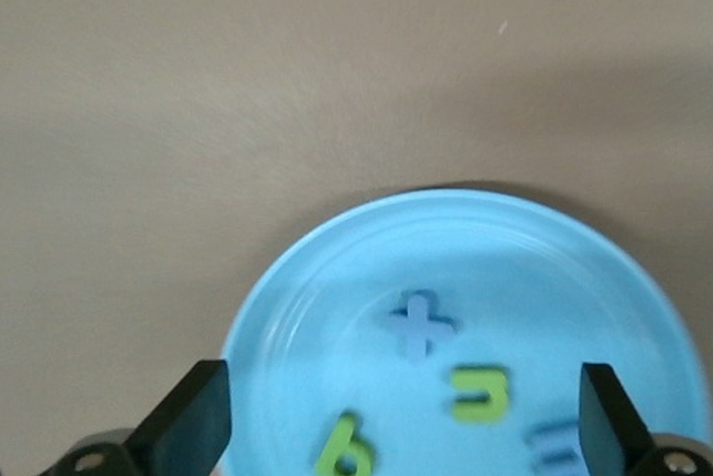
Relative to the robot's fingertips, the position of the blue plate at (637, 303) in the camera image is higher.
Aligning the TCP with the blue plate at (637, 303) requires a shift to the right.
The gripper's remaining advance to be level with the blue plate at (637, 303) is 7.1 centimeters.
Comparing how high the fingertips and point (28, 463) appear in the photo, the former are higher.
